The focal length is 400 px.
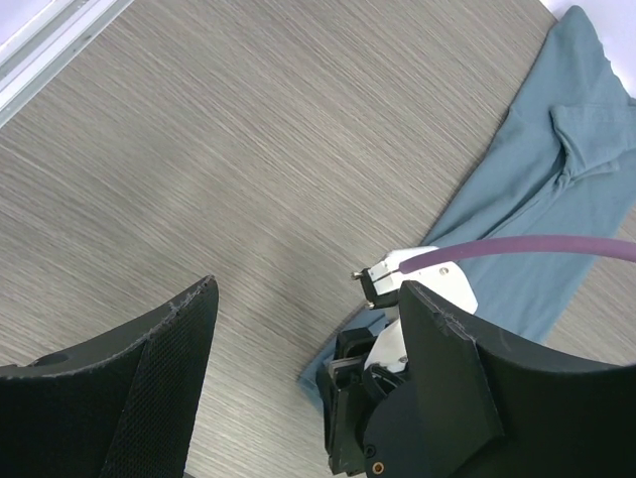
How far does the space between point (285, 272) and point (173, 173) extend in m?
0.13

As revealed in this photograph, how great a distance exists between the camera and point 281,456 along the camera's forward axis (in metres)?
0.34

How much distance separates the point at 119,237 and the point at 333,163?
0.20m

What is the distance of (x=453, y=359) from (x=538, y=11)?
24.55 inches

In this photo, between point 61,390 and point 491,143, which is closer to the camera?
point 61,390

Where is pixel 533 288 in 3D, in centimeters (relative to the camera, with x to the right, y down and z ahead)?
(25.4, 5.9, 46.2)

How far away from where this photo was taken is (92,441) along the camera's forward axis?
65 millimetres

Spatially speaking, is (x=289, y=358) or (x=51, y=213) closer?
(x=51, y=213)

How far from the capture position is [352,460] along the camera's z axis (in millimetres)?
244

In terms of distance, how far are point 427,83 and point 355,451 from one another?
1.273 ft

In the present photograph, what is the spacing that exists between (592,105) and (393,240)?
386 millimetres

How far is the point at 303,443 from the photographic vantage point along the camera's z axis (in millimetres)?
347

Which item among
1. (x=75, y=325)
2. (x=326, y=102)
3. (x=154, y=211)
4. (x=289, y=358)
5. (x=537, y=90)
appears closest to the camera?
(x=75, y=325)

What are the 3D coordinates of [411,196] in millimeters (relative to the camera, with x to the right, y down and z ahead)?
(100, -46, 423)

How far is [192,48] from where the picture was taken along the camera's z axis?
359 mm

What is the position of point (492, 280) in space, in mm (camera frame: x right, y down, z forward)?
(196, 47, 443)

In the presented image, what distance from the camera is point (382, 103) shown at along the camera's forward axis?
1.397ft

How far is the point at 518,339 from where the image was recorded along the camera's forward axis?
9.0 centimetres

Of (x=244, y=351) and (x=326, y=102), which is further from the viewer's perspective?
(x=326, y=102)

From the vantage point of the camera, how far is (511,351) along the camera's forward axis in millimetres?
81

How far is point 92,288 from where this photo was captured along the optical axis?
12.03 inches

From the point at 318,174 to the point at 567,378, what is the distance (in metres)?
0.34

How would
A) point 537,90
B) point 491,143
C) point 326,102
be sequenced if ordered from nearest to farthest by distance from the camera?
point 326,102, point 491,143, point 537,90
